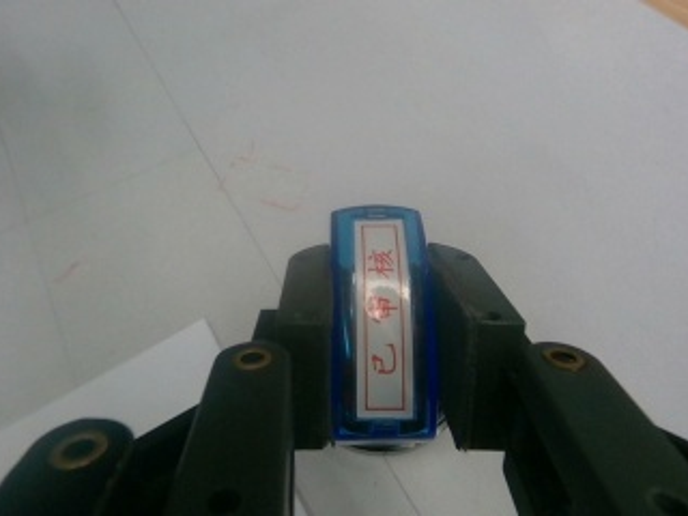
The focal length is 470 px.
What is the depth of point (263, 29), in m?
0.302
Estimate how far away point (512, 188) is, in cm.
23.3
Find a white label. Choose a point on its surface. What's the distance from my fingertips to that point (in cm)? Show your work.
Where the fingertips would meet: pixel (373, 284), depth ≈ 11.2 cm
White label: pixel (379, 274), depth ≈ 9.3 cm
Forward = object depth − fingertip depth = 9.3 − 11.2 = -1.9 cm
Right of the fingertips ≈ 0.0 cm
Down from the fingertips ≈ -0.3 cm
Distance = √(forward² + right² + down²) = √((-1.9)² + 0.0² + (-0.3)²) = 1.9 cm
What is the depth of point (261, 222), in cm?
22.6
